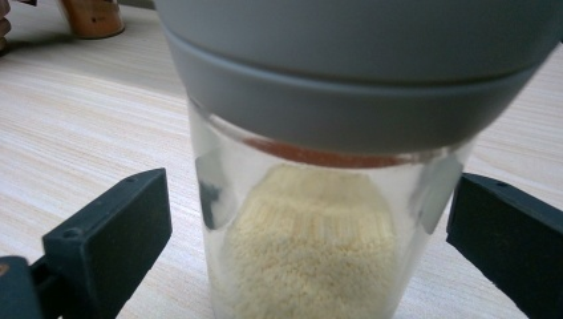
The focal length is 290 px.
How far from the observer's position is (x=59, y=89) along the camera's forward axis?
0.307 m

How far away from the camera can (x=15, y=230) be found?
0.186 m

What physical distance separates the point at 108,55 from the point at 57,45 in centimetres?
8.4

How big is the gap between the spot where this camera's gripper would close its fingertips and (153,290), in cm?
11.8

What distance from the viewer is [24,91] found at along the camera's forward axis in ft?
0.993

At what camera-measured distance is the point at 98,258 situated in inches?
2.41

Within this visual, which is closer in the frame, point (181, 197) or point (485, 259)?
point (485, 259)

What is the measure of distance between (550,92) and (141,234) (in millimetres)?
441

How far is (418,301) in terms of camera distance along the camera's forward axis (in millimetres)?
164

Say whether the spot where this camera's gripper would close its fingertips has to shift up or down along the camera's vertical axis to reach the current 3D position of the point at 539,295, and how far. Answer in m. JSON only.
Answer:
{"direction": "down", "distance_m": 0.027}

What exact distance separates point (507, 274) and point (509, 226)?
13 mm

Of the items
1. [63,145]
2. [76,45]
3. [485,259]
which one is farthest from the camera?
[76,45]

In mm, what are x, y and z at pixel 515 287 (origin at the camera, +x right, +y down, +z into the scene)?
(62, 34, 76)

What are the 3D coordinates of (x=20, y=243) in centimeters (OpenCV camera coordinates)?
(-16.2, 5.3, 17.9)

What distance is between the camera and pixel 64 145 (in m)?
0.243

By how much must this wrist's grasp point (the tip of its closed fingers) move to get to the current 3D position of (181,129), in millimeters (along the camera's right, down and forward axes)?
(-100, -34, 152)

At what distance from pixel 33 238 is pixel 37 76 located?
235 millimetres

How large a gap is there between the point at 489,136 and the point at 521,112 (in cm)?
7.3

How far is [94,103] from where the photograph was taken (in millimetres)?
291

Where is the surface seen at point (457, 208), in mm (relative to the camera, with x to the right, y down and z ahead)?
(57, 16, 93)

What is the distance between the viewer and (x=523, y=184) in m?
0.229

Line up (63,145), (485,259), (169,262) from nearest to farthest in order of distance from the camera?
(485,259), (169,262), (63,145)

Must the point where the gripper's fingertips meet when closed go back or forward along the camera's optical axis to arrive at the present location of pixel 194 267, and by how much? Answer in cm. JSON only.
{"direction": "forward", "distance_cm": 6.3}

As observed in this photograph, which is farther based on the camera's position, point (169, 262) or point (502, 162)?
point (502, 162)

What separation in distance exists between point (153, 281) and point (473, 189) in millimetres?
167

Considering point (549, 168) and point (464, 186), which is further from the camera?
point (549, 168)

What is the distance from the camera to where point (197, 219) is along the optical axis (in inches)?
7.78
